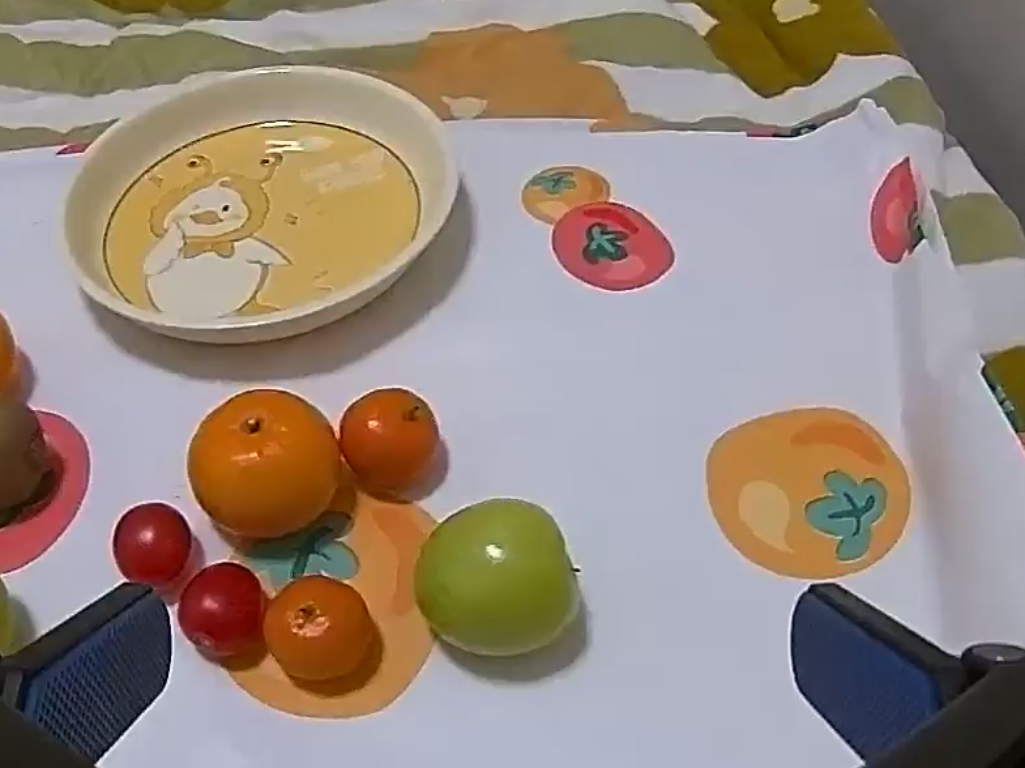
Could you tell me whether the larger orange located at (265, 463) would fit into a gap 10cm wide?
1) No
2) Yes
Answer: 2
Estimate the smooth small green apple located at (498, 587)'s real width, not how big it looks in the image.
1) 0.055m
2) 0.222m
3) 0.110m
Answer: 1
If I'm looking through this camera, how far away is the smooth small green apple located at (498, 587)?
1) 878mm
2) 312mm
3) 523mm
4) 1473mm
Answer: 2
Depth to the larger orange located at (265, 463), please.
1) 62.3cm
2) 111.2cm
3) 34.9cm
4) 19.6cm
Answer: 3
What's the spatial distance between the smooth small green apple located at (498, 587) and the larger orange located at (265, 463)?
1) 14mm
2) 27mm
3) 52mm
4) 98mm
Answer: 4
